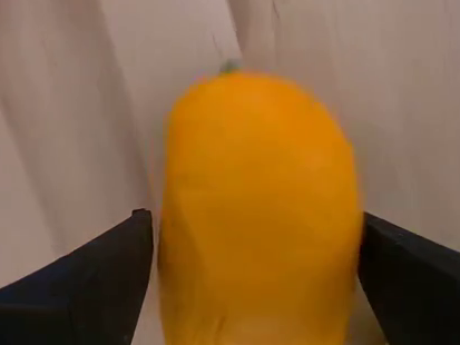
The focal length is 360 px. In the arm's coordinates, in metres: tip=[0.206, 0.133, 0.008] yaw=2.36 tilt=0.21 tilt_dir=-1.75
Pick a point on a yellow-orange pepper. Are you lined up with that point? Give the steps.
Yellow-orange pepper: pixel (258, 216)
Going straight down, the gripper lands at: (256, 223)
Gap right in the image ~ 0.001 m
Gap up in the image ~ 0.008 m
Image right, in the arm's axes = (cos(yaw), sin(yaw)) = (cos(2.36), sin(2.36)) = (-0.710, 0.704)
Image up, in the arm's axes = (-sin(yaw), cos(yaw)) = (-0.704, -0.710)
Move = gap right * image right + gap up * image up = 0.001 * (-0.710, 0.704) + 0.008 * (-0.704, -0.710) = (-0.006, -0.005) m
Target = tip + move = (0.206, 0.133) + (-0.006, -0.005) = (0.200, 0.128) m
Length of the move = sqrt((-0.006)**2 + (-0.005)**2) = 0.008 m
Lined up (within 0.02 m)? 0.008 < 0.02, so yes
